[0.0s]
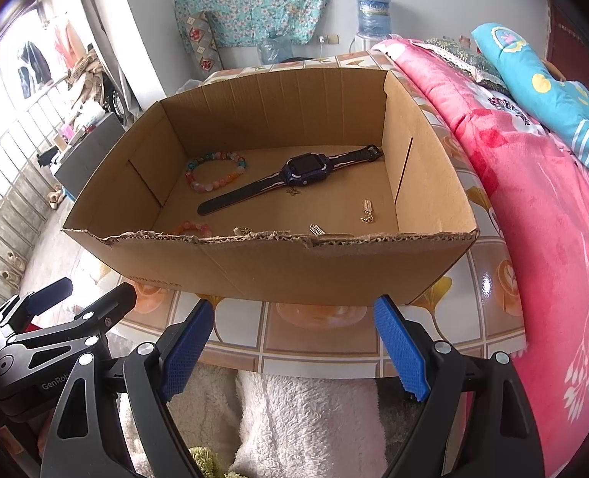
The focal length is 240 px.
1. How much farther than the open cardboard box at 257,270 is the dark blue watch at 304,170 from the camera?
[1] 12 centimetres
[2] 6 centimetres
1
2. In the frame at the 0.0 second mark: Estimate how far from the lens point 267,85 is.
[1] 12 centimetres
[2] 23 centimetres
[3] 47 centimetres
2
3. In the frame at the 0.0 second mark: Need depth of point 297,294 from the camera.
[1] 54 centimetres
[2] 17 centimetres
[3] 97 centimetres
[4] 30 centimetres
2
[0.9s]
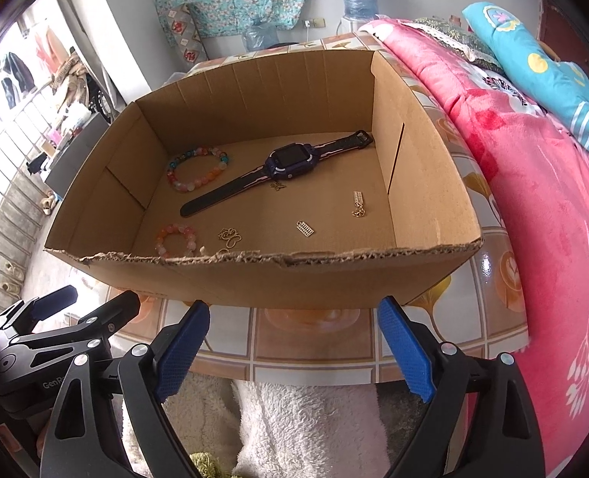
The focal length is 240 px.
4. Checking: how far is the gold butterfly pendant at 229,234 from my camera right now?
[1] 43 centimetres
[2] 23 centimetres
2
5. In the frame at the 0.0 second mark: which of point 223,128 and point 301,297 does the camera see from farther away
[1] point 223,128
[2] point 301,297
1
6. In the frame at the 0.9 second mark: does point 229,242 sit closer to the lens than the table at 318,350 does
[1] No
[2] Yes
1
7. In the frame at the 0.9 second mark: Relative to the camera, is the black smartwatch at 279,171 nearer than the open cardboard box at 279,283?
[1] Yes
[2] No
2
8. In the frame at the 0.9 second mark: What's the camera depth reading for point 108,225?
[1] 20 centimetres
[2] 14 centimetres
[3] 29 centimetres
1
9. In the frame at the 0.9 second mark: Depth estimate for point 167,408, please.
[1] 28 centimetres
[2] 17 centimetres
2
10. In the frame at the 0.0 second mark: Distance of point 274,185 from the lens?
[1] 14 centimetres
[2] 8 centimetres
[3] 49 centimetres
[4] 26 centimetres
4
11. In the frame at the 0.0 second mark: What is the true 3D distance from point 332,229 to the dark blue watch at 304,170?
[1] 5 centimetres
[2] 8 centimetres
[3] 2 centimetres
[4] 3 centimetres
2
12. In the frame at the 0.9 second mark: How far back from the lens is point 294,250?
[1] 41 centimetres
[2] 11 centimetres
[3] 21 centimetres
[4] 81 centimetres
3
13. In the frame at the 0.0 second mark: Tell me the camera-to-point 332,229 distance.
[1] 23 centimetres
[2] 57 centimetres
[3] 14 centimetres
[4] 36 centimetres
1
